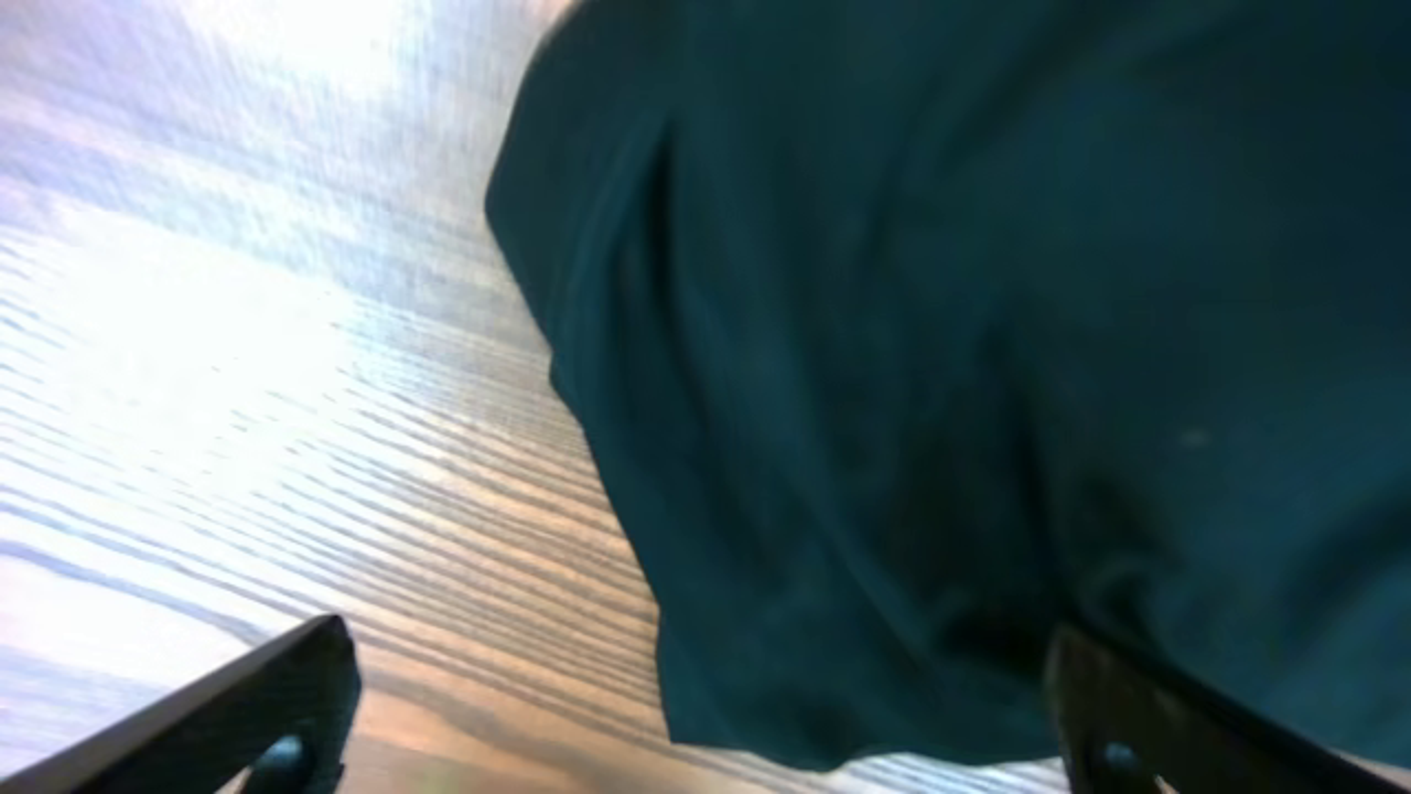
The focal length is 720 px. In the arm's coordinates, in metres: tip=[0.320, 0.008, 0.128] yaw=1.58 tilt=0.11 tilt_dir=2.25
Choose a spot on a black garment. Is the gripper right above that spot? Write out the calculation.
Black garment: pixel (957, 254)
Spot straight below the gripper: (667, 343)
Error right in the picture ~ 0.087 m
Error up in the picture ~ 0.027 m
Picture right, in the arm's axes = (cos(yaw), sin(yaw)) = (cos(1.58), sin(1.58)) = (-0.009, 1.000)
Picture up, in the arm's axes = (-sin(yaw), cos(yaw)) = (-1.000, -0.009)
Move = error right * picture right + error up * picture up = 0.087 * (-0.009, 1.000) + 0.027 * (-1.000, -0.009) = (-0.028, 0.087) m
Target = tip + move = (0.320, 0.008) + (-0.028, 0.087) = (0.292, 0.095) m
Length of the move = sqrt((-0.028)**2 + 0.087**2) = 0.091 m
Lined up (within 0.02 m)? 0.091 >= 0.02, so no
